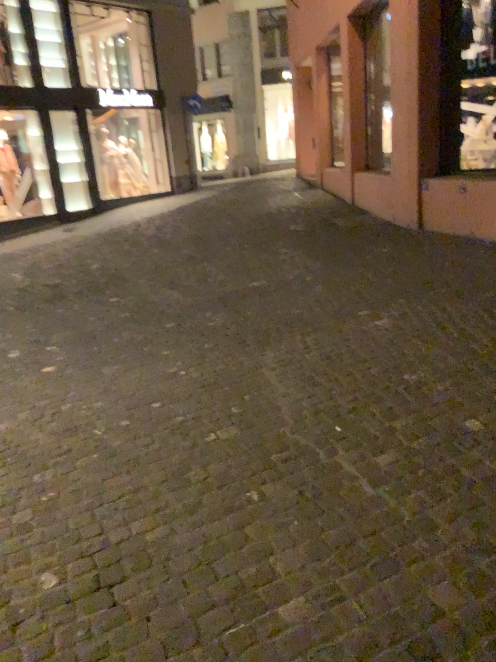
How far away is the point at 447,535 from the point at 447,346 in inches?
74.0

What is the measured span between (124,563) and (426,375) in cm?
200

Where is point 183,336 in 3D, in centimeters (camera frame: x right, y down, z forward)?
(-54, 11, 472)

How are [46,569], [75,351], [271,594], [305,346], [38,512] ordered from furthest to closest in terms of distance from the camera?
[75,351]
[305,346]
[38,512]
[46,569]
[271,594]

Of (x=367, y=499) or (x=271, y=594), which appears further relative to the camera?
(x=367, y=499)

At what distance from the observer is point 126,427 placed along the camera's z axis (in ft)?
10.5

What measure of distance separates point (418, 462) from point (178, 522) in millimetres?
1046

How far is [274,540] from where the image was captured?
6.68ft

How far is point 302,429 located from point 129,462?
0.90 meters

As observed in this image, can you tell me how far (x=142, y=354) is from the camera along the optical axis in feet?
14.6

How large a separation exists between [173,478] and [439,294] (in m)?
3.04

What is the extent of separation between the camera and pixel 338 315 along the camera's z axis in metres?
4.57

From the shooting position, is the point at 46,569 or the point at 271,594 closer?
the point at 271,594

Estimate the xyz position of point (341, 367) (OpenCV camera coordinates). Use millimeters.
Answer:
(602, 278, 3527)

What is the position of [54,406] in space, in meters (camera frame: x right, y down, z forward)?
(-1.29, 0.55, 3.69)

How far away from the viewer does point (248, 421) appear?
9.92ft

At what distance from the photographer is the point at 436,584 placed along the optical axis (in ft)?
5.63

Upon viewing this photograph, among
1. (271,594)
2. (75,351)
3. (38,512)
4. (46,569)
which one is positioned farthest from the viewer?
(75,351)

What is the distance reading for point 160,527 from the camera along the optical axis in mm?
2223

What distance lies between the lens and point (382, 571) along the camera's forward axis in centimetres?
180

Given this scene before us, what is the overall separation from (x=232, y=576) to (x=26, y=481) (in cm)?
139

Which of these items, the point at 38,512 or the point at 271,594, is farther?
the point at 38,512

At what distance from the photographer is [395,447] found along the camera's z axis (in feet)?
8.27
